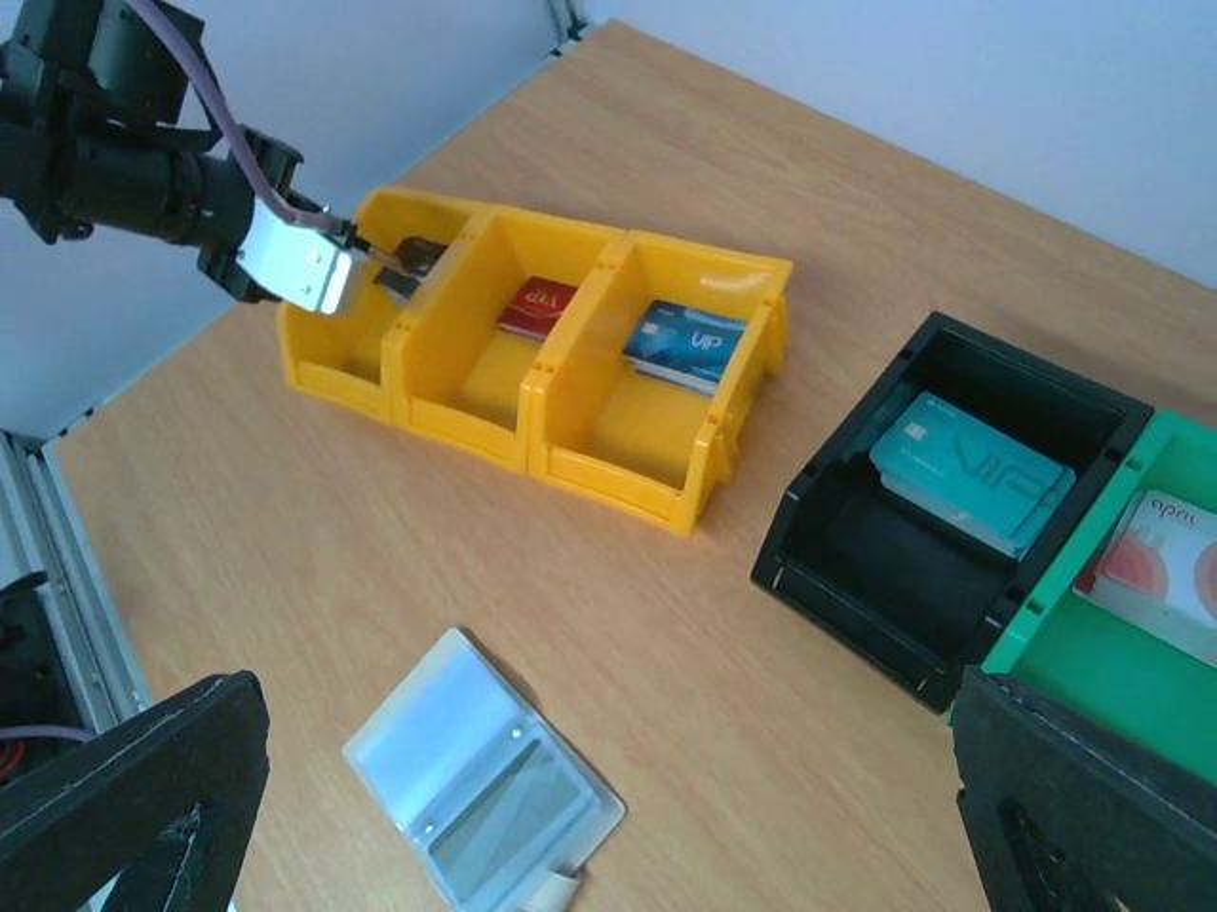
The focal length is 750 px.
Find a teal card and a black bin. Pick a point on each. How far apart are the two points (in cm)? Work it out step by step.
Teal card: pixel (970, 468), depth ≈ 42.1 cm
Black bin: pixel (892, 572), depth ≈ 43.9 cm
Gap across the image ≈ 7.2 cm
Depth gap = 43.9 - 42.1 = 1.8 cm
Straight-line distance = √(gap across the image² + depth gap²) = √(7.2² + 1.8²) = 7.4 cm
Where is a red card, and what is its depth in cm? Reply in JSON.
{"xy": [540, 303], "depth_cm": 59.4}
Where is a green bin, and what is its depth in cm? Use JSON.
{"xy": [1086, 664], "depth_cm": 38.6}
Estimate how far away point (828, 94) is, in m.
0.619
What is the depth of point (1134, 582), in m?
0.363
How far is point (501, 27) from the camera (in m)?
0.797
